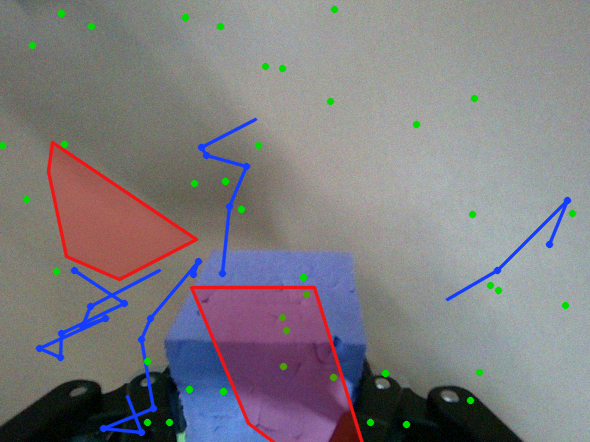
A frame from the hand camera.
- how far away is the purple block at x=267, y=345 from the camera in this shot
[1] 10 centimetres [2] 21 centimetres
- [1] 10 centimetres
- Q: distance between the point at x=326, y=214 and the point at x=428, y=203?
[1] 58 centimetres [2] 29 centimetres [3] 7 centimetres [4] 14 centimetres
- [3] 7 centimetres
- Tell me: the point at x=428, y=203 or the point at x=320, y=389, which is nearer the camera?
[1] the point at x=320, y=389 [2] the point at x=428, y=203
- [1] the point at x=320, y=389
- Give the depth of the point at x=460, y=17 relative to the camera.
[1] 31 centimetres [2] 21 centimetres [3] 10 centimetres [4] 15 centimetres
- [2] 21 centimetres
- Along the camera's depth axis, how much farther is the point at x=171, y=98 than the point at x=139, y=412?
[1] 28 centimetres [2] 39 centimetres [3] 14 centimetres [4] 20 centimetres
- [3] 14 centimetres
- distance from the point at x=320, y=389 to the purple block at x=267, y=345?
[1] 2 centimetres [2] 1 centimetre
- [1] 2 centimetres
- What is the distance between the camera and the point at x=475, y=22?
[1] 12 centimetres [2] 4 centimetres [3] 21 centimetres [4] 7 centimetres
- [3] 21 centimetres
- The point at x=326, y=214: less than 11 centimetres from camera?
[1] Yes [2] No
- [2] No
